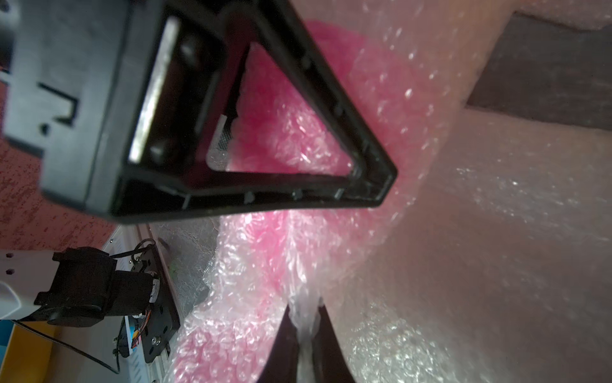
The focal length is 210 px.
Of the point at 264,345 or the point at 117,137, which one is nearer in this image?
the point at 117,137

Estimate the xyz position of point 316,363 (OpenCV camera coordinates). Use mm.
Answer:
(4, 48, 63)

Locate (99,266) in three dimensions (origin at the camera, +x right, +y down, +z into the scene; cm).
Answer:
(-29.2, 10.6, 30.9)

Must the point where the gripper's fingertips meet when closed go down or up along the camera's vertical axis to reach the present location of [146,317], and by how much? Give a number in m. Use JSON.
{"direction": "down", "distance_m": 0.145}

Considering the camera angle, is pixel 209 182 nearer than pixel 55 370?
Yes

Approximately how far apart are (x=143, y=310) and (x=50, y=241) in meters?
0.39

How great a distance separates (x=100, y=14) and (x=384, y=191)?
0.08m

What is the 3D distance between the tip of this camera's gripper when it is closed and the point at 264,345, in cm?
4.4

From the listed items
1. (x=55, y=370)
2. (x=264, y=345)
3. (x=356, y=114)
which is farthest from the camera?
(x=55, y=370)

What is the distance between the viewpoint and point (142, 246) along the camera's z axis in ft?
1.53

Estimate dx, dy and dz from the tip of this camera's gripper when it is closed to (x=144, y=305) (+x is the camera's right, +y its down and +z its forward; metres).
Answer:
(-0.256, 0.127, 0.252)

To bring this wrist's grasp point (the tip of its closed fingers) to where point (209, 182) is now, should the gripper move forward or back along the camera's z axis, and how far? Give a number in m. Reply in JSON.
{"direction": "back", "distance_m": 0.038}

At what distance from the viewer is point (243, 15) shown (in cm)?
4.6

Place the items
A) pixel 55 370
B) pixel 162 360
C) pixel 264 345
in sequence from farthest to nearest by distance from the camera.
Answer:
pixel 55 370 > pixel 162 360 > pixel 264 345

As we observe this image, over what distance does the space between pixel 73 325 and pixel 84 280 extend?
52 millimetres

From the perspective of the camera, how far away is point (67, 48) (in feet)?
0.14

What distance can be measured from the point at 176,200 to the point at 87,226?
0.73 meters

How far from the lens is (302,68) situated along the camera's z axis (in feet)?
0.18

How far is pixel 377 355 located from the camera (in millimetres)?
179

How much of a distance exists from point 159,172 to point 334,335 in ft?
0.23

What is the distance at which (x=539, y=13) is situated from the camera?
8.72 inches

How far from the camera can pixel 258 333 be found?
12.1 centimetres

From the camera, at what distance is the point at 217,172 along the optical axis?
6.2 centimetres

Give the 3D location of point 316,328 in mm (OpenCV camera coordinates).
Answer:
(5, 45, 73)

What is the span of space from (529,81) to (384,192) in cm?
25.0

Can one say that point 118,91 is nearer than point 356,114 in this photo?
Yes

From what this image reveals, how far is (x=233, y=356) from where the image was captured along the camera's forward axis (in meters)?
0.12
